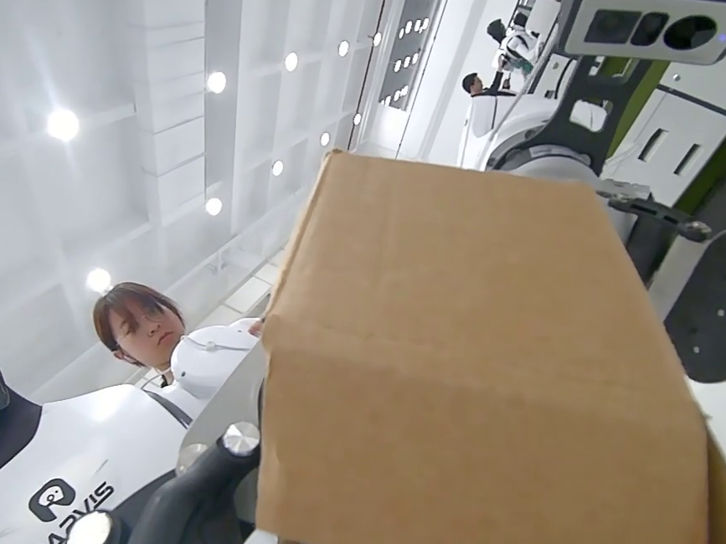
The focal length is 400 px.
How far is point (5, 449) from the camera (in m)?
0.367
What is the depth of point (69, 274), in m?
3.907
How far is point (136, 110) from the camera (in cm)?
383.0
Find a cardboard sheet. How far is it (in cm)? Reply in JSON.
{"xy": [481, 413], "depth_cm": 6.5}
